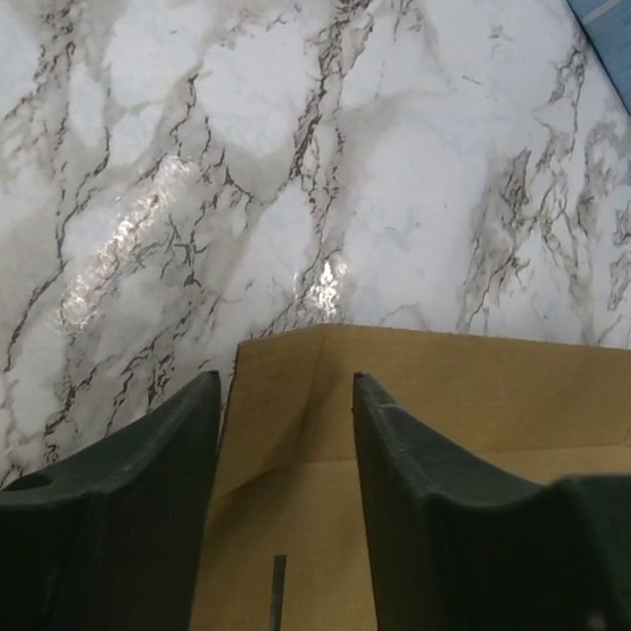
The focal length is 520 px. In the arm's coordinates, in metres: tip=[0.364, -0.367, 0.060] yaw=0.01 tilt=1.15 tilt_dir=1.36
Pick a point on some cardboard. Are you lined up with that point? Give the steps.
Cardboard: at (546, 411)
Going straight down, the gripper lands at: (279, 385)
Gap right in the image: about 0.123 m
Gap up in the image: about -0.005 m
Image right, in the arm's axes = (cos(yaw), sin(yaw)) = (cos(0.01), sin(0.01)) = (1.000, 0.010)
Image up, in the arm's axes = (-sin(yaw), cos(yaw)) = (-0.010, 1.000)
Move = gap right * image right + gap up * image up = 0.123 * (1.000, 0.010) + (-0.005) * (-0.010, 1.000) = (0.123, -0.004) m
Goal = tip + move = (0.364, -0.367) + (0.123, -0.004) = (0.487, -0.371) m
Length of the move = sqrt(0.123^2 + (-0.004)^2) = 0.123 m
Lined up (within 0.02 m)? 0.123 >= 0.02, so no
